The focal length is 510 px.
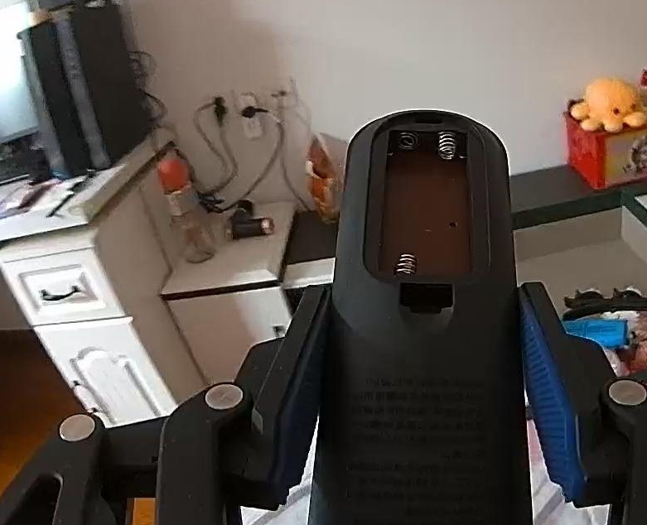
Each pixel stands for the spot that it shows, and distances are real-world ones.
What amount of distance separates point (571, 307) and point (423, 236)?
0.941 feet

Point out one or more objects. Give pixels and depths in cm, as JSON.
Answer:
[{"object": "long black plastic remote control", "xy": [420, 417], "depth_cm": 9.4}]

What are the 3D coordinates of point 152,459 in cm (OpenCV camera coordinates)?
(-3.0, 3.4, 8.0)

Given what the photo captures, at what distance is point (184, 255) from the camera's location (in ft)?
4.103

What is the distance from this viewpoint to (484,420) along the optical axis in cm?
9.2

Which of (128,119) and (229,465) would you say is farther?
(128,119)

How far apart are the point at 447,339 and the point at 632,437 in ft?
0.141

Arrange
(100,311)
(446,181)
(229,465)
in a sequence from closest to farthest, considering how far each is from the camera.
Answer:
(229,465) → (446,181) → (100,311)

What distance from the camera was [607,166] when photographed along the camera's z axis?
3.652 ft

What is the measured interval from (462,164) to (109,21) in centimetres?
123.6

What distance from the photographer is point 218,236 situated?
1.315 metres

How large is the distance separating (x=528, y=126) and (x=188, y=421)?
4.556 feet

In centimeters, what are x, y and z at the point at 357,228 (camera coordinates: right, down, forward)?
(0.8, -0.8, 11.8)

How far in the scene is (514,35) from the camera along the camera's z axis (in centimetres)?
115.6

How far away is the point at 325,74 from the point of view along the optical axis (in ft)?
4.109

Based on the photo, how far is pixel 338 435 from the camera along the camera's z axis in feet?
0.316

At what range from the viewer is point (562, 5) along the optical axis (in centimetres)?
110.1

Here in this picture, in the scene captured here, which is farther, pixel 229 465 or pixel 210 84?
pixel 210 84
